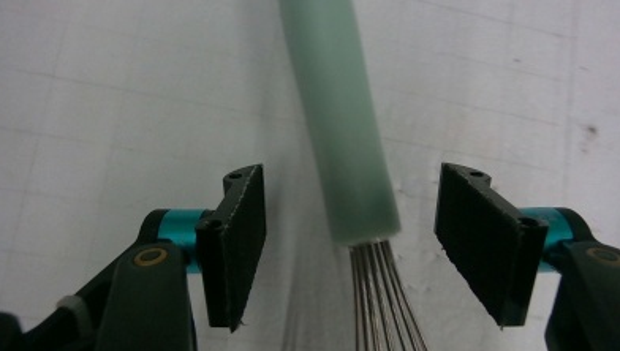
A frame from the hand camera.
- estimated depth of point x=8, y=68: 12.0 centimetres
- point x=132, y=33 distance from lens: 12.6 centimetres
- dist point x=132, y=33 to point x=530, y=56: 16.0 centimetres
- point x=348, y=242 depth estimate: 12.7 centimetres
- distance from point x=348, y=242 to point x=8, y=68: 13.4 centimetres
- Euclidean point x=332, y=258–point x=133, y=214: 7.2 centimetres
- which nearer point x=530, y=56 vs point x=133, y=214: Point x=133, y=214
